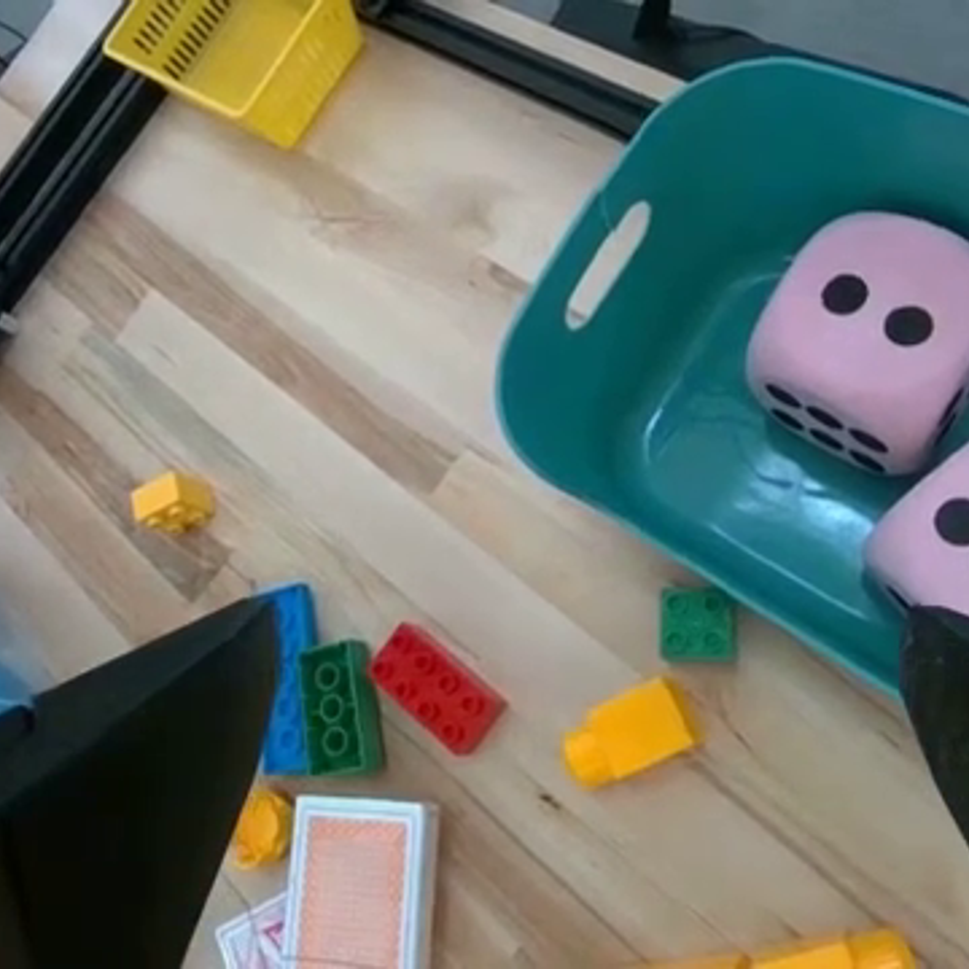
how far the yellow-orange block @ <639, 728> from gripper fingers -> Approximately 0.282m
how much do we shift the wrist sideways to center the fingers on the small yellow block @ <270, 843> -> 0.133m to the left
Forward distance along the gripper's pointing direction, fingertips to the small yellow block @ <270, 843>? -> Approximately 0.251m
